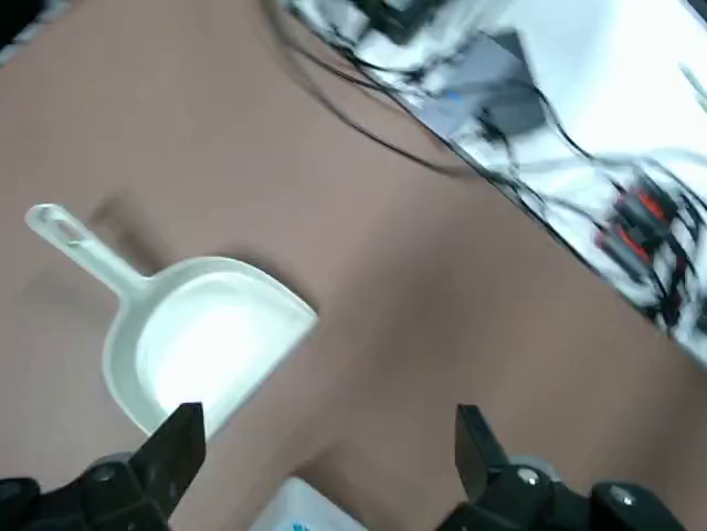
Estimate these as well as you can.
| point 154,381 distance from viewpoint | 51.8 centimeters |
| depth reading for point 167,304 | 52.8 centimeters |
| dustpan pixel | 200,344 |
